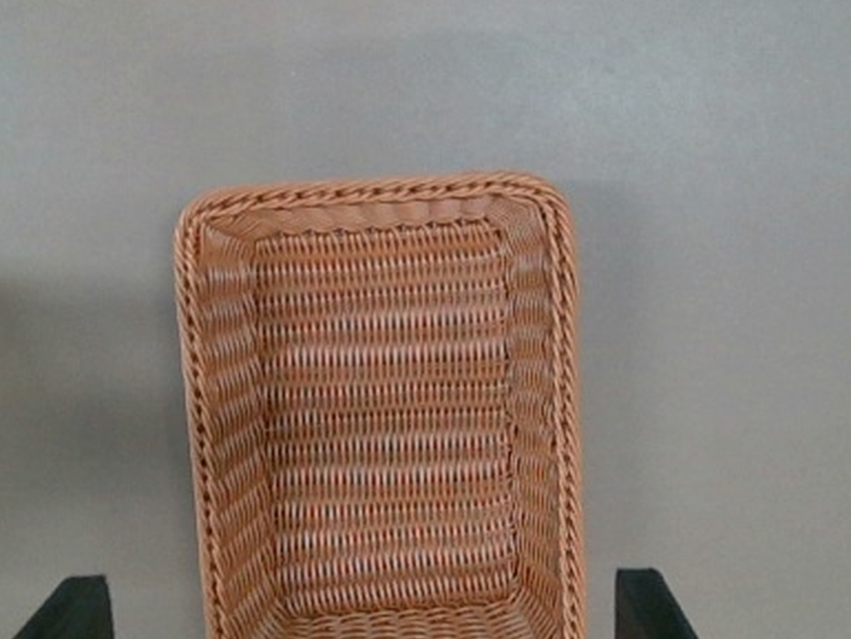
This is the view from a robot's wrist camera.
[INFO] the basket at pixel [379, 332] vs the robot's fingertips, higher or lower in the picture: higher
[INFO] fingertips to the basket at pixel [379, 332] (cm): 41.9
